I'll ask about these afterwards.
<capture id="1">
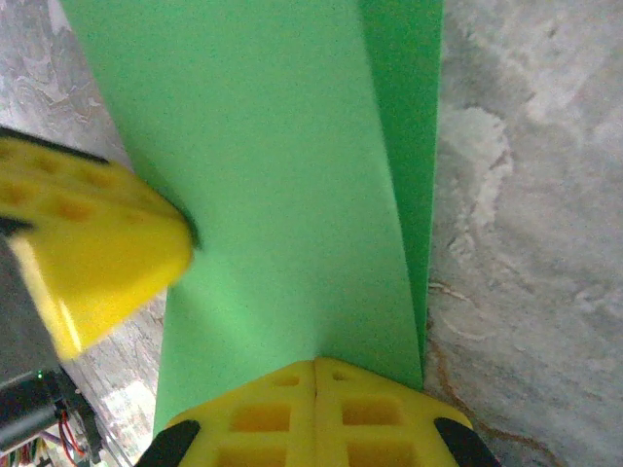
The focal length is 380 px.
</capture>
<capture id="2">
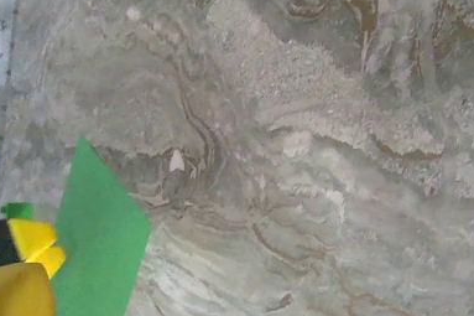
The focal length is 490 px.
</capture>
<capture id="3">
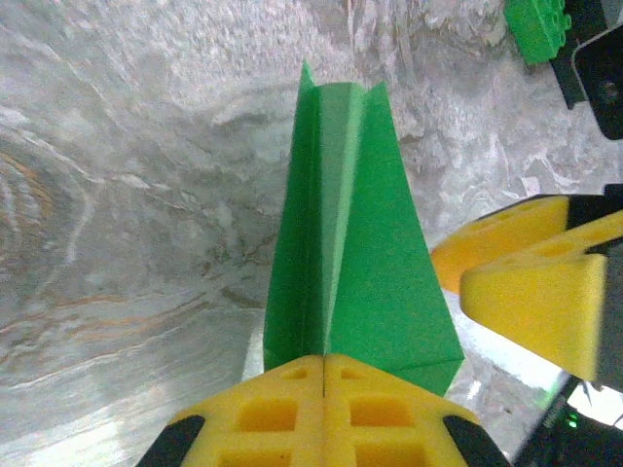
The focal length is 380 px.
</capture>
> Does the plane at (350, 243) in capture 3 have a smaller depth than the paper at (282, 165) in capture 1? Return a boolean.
false
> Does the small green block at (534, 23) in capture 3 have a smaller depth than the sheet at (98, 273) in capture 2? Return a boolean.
true
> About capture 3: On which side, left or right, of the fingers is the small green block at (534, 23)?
right
